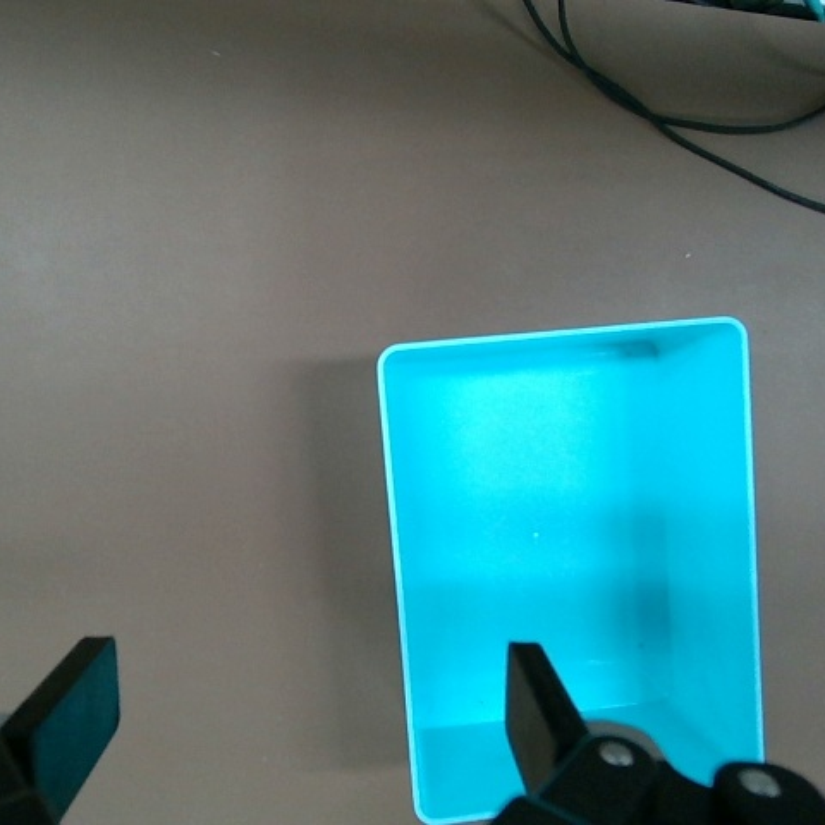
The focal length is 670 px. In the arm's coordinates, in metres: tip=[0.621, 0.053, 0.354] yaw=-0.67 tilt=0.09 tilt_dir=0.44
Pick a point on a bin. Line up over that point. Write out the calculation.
Bin: at (564, 337)
Where the gripper would land: (326, 474)
Offset right in the image ≈ 0.156 m
Offset up in the image ≈ 0.097 m
Image right, in the arm's axes = (cos(yaw), sin(yaw)) = (cos(-0.67), sin(-0.67)) = (0.784, -0.621)
Image up, in the arm's axes = (-sin(yaw), cos(yaw)) = (0.621, 0.784)
Move = offset right × image right + offset up × image up = 0.156 × (0.784, -0.621) + 0.097 × (0.621, 0.784) = (0.183, -0.021) m
New position = tip + move = (0.621, 0.053) + (0.183, -0.021) = (0.804, 0.032) m
Distance to move = √(0.183² + (-0.021)²) = 0.184 m
Lined up to begin with (within 0.02 m)? 0.184 ≥ 0.02, so no
